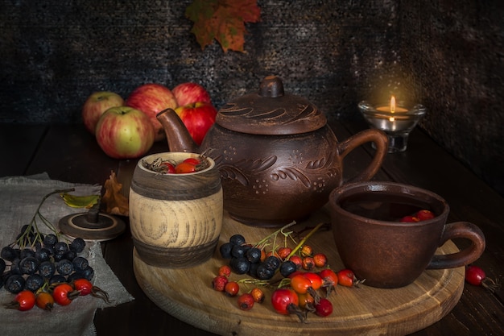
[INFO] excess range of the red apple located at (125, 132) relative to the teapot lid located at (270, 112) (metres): 0.321
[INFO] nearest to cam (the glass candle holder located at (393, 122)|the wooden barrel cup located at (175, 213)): wooden barrel cup
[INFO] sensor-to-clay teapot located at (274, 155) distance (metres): 1.041
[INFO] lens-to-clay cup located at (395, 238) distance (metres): 0.928
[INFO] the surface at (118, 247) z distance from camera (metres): 1.088
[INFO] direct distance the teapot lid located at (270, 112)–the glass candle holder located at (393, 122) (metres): 0.399
